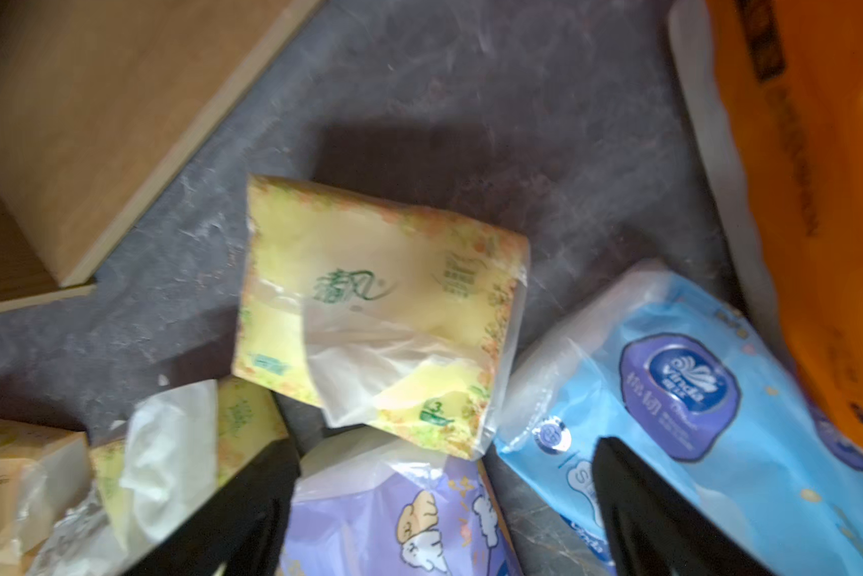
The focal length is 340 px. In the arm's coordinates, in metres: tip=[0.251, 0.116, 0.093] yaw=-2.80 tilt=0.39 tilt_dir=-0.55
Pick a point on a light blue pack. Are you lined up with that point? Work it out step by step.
Light blue pack: pixel (656, 370)
Spot straight below the gripper: (467, 389)
Error right in the picture ≈ 0.072 m
Error up in the picture ≈ 0.007 m
Picture right, in the arm's axes = (cos(yaw), sin(yaw)) = (cos(-2.80), sin(-2.80)) = (-0.942, -0.335)
Picture up, in the arm's axes = (-sin(yaw), cos(yaw)) = (0.335, -0.942)
Move = error right × picture right + error up × picture up = 0.072 × (-0.942, -0.335) + 0.007 × (0.335, -0.942) = (-0.065, -0.031) m
Goal = tip + move = (0.251, 0.116) + (-0.065, -0.031) = (0.186, 0.085) m
Length of the move = √((-0.065)² + (-0.031)²) = 0.072 m
Lined up (within 0.02 m)? 0.072 ≥ 0.02, so no
